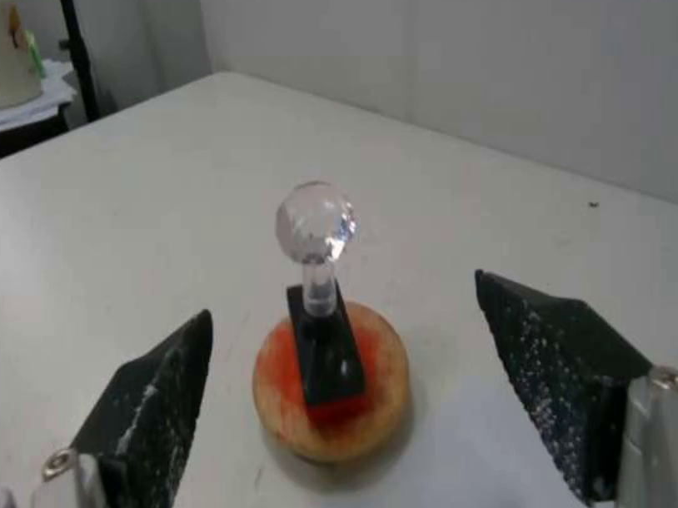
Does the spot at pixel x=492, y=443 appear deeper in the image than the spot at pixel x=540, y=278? nope
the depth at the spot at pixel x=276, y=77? 50.4 cm
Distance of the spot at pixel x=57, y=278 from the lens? 25.1 cm
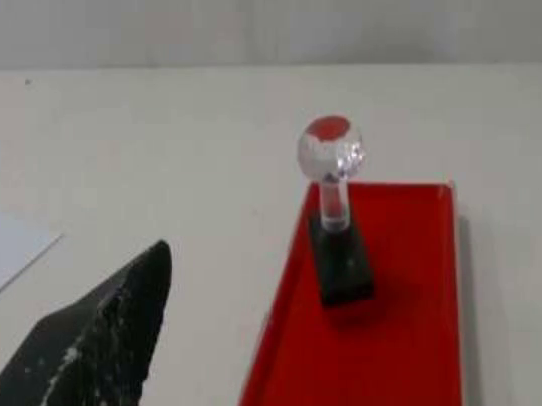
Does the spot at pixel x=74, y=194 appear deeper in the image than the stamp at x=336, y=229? yep
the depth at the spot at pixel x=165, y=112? 44.0 cm
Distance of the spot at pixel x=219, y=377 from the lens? 23.5 cm
